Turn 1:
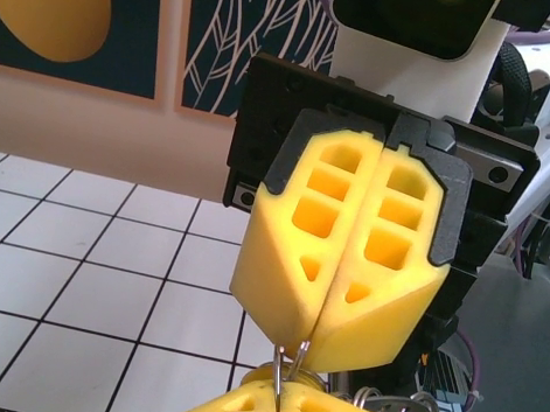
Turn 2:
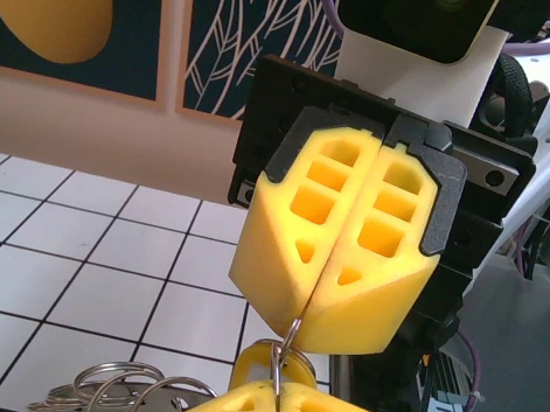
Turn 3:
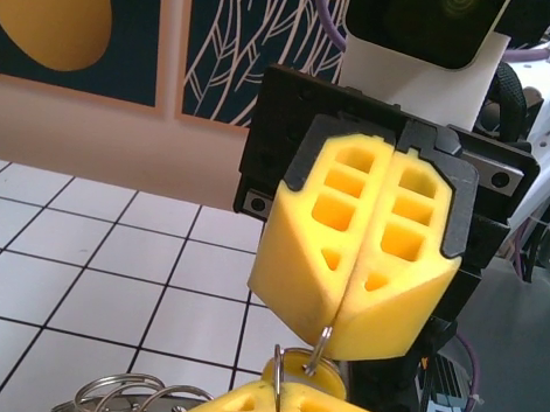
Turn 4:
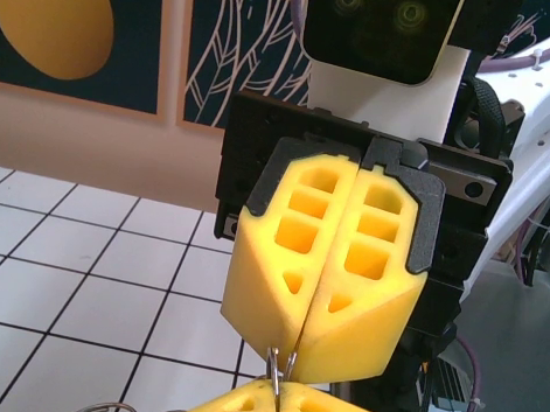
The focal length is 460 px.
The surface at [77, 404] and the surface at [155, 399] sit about 6.9 cm from each other.
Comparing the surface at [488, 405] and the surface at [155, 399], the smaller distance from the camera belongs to the surface at [155, 399].
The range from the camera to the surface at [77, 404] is 40.1 cm.
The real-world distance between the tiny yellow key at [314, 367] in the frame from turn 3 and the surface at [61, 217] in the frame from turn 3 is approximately 59.0 cm.
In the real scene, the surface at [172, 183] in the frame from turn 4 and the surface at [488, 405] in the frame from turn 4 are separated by 55.4 cm, point to point.
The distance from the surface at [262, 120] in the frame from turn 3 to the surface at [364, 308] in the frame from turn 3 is 9.0 cm.
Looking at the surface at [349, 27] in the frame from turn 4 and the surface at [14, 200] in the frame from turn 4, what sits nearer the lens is the surface at [349, 27] in the frame from turn 4.
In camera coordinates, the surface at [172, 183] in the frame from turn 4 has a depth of 77.0 cm.
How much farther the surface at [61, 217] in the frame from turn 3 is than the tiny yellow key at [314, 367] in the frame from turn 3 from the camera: 50.9 cm.
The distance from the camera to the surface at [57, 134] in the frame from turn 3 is 74.9 cm.
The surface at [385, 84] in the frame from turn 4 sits 15.8 cm from the camera.
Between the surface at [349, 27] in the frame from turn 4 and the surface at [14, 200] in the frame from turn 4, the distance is 64.1 cm.
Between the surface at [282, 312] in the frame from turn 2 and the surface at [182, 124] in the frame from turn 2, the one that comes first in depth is the surface at [282, 312] in the frame from turn 2.
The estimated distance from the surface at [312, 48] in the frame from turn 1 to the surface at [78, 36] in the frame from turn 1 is 33.6 cm.
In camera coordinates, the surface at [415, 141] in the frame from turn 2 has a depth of 14.2 cm.
